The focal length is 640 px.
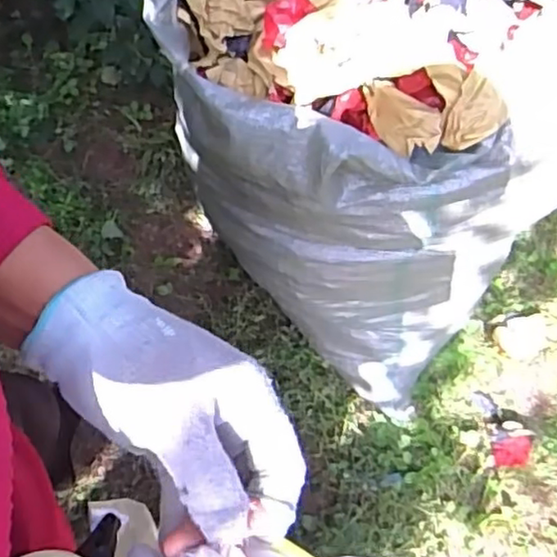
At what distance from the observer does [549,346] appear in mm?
1502

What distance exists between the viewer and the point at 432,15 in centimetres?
82.1

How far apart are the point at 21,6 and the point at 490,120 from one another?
4.629ft

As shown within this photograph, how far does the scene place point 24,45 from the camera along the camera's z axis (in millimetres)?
1607

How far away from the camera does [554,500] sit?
4.493 feet

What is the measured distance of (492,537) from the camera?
1318 millimetres

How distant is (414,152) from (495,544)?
2.892 feet

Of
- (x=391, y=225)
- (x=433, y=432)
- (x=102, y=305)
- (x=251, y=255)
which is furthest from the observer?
(x=433, y=432)

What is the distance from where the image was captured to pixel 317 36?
2.572ft

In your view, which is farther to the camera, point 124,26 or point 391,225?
point 124,26

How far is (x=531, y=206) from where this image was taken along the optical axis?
98.4 cm

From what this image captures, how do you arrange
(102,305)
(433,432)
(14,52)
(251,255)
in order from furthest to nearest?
1. (14,52)
2. (433,432)
3. (251,255)
4. (102,305)

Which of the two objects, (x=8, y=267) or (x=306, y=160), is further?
(x=306, y=160)

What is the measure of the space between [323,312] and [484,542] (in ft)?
1.772

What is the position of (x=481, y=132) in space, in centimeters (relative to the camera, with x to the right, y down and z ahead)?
(24.3, -17.9, 79.2)

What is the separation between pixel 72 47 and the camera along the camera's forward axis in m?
1.609

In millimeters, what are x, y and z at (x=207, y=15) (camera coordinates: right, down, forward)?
(-92, -344, 808)

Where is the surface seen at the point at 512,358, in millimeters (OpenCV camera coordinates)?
(502, 168, 1472)

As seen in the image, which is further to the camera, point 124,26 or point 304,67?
point 124,26

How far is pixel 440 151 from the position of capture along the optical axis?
2.597ft

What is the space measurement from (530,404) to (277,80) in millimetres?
955

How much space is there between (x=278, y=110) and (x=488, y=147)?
264 mm

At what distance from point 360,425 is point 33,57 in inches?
49.24
